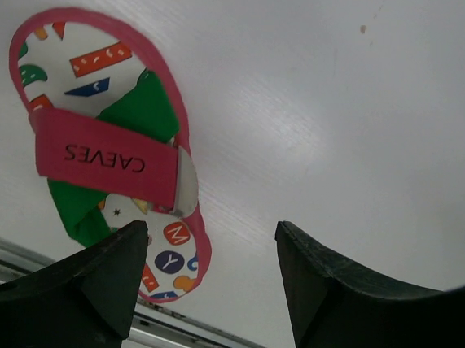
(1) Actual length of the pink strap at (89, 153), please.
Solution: 8.6 centimetres
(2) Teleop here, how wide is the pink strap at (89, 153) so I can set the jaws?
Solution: 4.1 centimetres
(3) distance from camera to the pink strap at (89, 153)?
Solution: 18.9 centimetres
